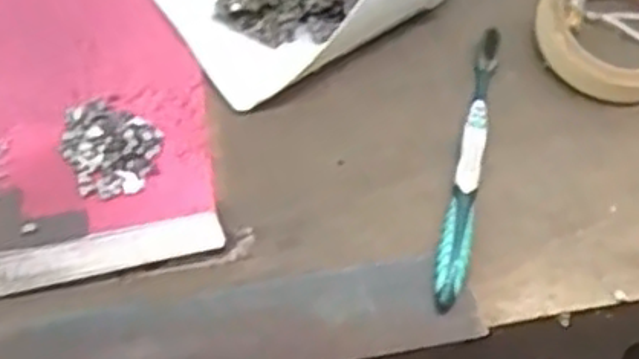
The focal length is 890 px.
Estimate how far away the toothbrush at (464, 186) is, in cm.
49.2
